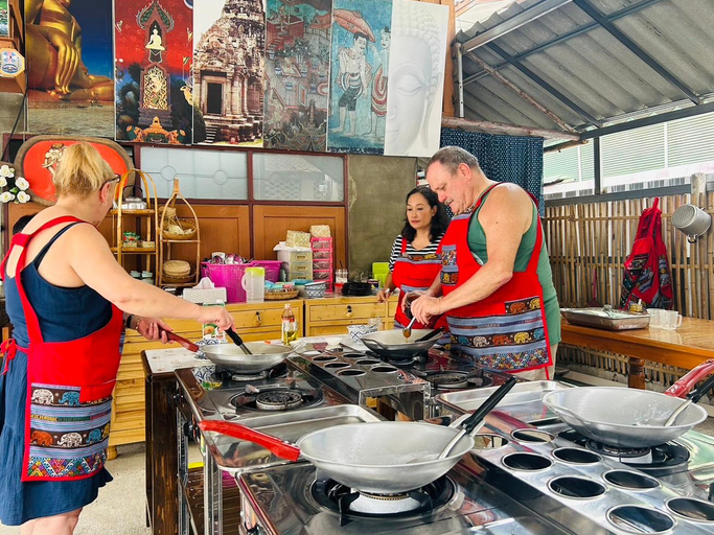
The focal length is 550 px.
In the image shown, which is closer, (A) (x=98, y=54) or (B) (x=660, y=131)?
(A) (x=98, y=54)

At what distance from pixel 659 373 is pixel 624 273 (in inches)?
41.1

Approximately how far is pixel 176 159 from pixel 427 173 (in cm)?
307

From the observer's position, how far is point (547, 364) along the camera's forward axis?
2291 millimetres

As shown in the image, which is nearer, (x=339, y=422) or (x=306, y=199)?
(x=339, y=422)

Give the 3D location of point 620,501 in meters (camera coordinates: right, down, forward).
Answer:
(0.44, 0.39, 0.93)

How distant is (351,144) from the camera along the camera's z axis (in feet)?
18.2

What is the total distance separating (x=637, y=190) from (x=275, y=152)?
12.3 feet

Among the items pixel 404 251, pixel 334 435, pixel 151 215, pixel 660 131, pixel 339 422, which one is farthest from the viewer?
pixel 660 131

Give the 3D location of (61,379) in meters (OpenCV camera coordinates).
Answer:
(-0.98, 0.37, 1.81)

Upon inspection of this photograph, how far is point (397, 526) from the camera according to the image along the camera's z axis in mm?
926

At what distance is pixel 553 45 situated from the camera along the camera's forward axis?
220 inches

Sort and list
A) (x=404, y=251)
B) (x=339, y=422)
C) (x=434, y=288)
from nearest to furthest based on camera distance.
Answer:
(x=339, y=422), (x=434, y=288), (x=404, y=251)

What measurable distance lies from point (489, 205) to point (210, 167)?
342 centimetres

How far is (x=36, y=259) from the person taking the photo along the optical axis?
1.79 m

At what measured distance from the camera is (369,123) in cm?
562

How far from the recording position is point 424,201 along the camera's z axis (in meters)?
3.77

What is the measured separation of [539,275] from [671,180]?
3851 millimetres

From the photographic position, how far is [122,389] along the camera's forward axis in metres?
4.13

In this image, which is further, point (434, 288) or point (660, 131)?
point (660, 131)

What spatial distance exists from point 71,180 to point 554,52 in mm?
5181

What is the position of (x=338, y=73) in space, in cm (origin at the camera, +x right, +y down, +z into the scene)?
(-19, -191, 546)

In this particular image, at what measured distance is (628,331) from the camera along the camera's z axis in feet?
12.8
